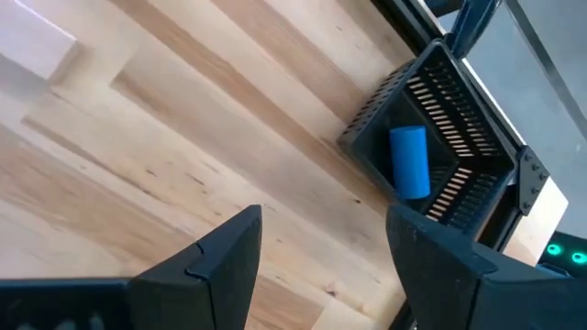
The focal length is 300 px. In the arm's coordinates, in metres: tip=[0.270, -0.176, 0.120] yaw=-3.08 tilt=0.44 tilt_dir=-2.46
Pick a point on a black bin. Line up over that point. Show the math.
Black bin: pixel (425, 95)
Going straight down, the gripper lands at: (251, 171)
Offset right in the picture ≈ 0.155 m
Offset up in the picture ≈ 0.064 m
Picture right, in the arm's axes = (cos(yaw), sin(yaw)) = (cos(-3.08), sin(-3.08)) = (-0.998, -0.062)
Picture up, in the arm's axes = (-sin(yaw), cos(yaw)) = (0.062, -0.998)
Move = offset right * picture right + offset up * picture up = 0.155 * (-0.998, -0.062) + 0.064 * (0.062, -0.998) = (-0.151, -0.073) m
Target = tip + move = (0.270, -0.176) + (-0.151, -0.073) = (0.119, -0.249) m
Length of the move = sqrt((-0.151)^2 + (-0.073)^2) = 0.168 m
Lined up to begin with (within 0.02 m)? 0.168 >= 0.02, so no
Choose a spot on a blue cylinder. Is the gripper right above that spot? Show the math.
Blue cylinder: pixel (406, 137)
Going straight down, the gripper lands at: (251, 171)
Offset right in the picture ≈ 0.134 m
Offset up in the picture ≈ 0.027 m
Picture right, in the arm's axes = (cos(yaw), sin(yaw)) = (cos(-3.08), sin(-3.08)) = (-0.998, -0.062)
Picture up, in the arm's axes = (-sin(yaw), cos(yaw)) = (0.062, -0.998)
Move = offset right * picture right + offset up * picture up = 0.134 * (-0.998, -0.062) + 0.027 * (0.062, -0.998) = (-0.132, -0.035) m
Target = tip + move = (0.270, -0.176) + (-0.132, -0.035) = (0.138, -0.211) m
Length of the move = sqrt((-0.132)^2 + (-0.035)^2) = 0.137 m
Lined up (within 0.02 m)? 0.137 >= 0.02, so no
